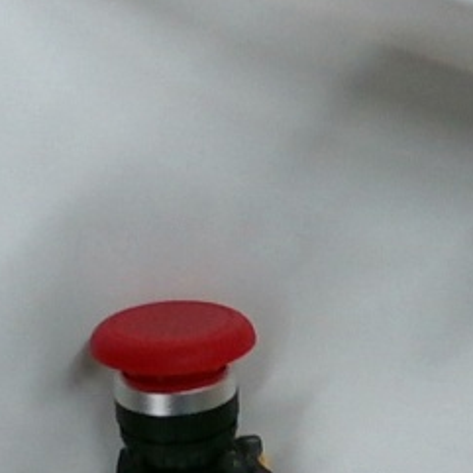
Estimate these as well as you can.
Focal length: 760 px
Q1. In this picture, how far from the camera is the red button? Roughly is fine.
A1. 18cm

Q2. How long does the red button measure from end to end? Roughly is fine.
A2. 4cm

